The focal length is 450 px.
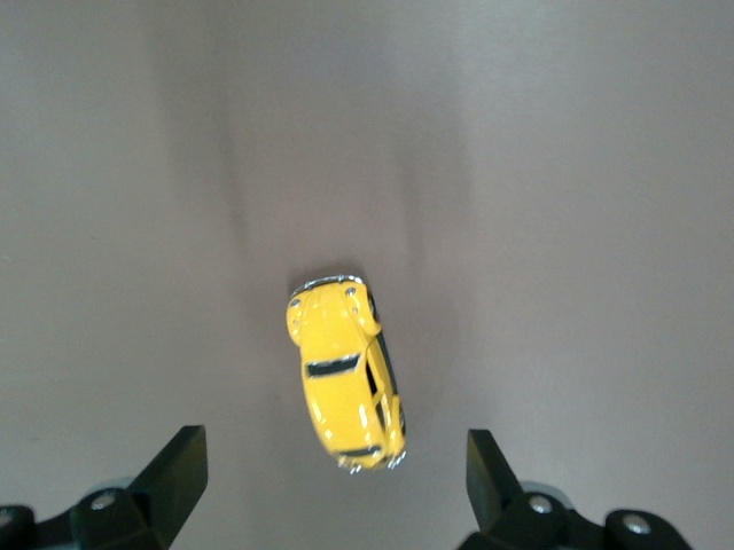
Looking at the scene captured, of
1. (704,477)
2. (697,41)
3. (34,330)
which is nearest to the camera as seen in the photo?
(697,41)

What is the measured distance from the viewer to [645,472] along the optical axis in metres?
0.24

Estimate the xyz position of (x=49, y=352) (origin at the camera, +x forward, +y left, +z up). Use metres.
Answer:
(0.286, 0.208, -0.049)

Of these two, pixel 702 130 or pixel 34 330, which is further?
pixel 34 330

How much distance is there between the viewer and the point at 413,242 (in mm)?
236

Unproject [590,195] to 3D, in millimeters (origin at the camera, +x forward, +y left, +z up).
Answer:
(218, -109, 40)

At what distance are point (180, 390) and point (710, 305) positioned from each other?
0.30 meters

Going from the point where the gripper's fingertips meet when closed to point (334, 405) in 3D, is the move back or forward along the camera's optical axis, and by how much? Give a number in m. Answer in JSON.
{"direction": "forward", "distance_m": 0.058}

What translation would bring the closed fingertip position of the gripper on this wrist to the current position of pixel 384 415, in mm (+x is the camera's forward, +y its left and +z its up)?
(63, -18, -11)

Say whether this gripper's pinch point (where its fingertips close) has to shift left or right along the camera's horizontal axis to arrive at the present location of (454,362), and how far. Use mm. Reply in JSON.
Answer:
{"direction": "right", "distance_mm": 58}

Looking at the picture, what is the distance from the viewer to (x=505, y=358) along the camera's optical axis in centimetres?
24.1

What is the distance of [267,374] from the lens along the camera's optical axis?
0.870 feet

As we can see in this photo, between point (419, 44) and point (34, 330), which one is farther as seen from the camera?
point (34, 330)

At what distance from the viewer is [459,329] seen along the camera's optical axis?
24.2cm

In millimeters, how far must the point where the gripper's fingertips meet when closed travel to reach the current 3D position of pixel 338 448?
70

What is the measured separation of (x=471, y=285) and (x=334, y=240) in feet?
0.26

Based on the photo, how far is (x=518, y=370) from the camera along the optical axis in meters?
0.24

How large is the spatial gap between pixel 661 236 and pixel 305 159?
18.4cm

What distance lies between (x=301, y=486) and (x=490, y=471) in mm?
191

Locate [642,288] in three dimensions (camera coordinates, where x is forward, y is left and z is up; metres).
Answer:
(0.223, -0.138, -0.006)

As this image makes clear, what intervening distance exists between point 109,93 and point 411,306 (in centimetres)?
20.6

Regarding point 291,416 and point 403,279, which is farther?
point 291,416

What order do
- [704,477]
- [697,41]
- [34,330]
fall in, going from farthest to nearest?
[34,330]
[704,477]
[697,41]

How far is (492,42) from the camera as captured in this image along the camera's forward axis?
211 mm

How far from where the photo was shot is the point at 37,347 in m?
0.29

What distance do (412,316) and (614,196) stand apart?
0.387 feet

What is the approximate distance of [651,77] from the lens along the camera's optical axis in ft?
0.67
